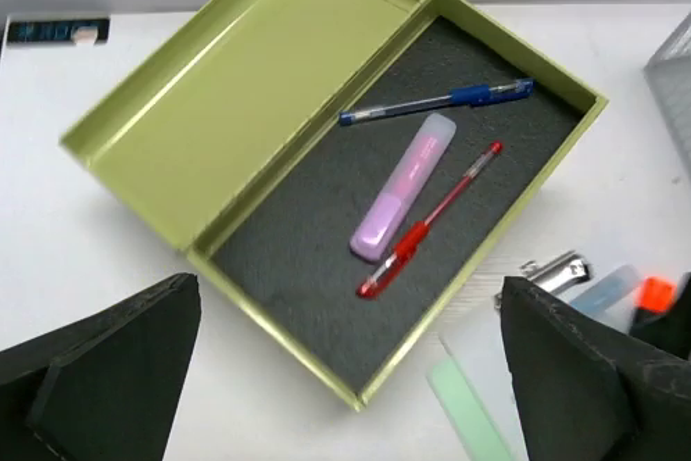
Query: If the blue pen @ column 480, row 95 and the red pen @ column 372, row 286 were both pushed rightward across the camera's view, which of the red pen @ column 372, row 286 or the blue pen @ column 480, row 95 would be in the lead?
Result: the blue pen
Query: If the red pen @ column 372, row 286 stays put and the blue pen @ column 480, row 95 is nudged so they touch, which way is the blue pen @ column 480, row 95 nudged, right or left, as the camera sees it?
Result: left
Query: In OpenGL-style texture coordinates with v = 0 at the bottom of the image, which has the smaller v, the blue pen @ column 480, row 95 or the red pen @ column 372, row 286?
Result: the red pen
